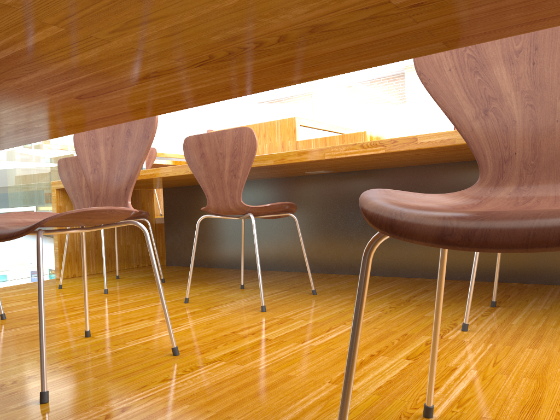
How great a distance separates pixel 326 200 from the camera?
2690 millimetres

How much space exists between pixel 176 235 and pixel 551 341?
2.59m

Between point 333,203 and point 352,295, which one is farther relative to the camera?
point 333,203

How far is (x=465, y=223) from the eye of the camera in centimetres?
49

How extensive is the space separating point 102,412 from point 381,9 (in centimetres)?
89

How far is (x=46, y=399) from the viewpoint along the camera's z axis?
3.30 ft

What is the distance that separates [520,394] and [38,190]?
282cm

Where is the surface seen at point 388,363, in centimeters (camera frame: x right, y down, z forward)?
(26, 37, 116)

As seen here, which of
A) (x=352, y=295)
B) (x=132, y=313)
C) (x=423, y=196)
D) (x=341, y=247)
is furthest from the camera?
(x=341, y=247)

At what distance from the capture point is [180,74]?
2.01 feet

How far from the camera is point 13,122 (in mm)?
870

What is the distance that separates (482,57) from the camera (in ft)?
2.55

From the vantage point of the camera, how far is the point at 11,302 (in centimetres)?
225

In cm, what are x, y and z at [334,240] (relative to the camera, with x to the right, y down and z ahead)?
(30, 17, 267)

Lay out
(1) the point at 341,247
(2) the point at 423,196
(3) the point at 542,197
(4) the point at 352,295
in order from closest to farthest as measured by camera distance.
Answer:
1. (3) the point at 542,197
2. (2) the point at 423,196
3. (4) the point at 352,295
4. (1) the point at 341,247

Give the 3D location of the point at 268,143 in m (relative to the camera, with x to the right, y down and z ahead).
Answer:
(-0.08, -0.44, 3.21)

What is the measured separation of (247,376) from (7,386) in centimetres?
55

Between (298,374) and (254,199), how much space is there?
1.95 metres

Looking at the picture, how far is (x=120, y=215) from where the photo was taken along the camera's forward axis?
121 centimetres

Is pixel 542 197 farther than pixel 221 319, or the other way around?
pixel 221 319

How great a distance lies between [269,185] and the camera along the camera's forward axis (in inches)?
115

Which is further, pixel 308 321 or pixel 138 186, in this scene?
pixel 138 186

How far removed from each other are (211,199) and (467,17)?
5.20 ft
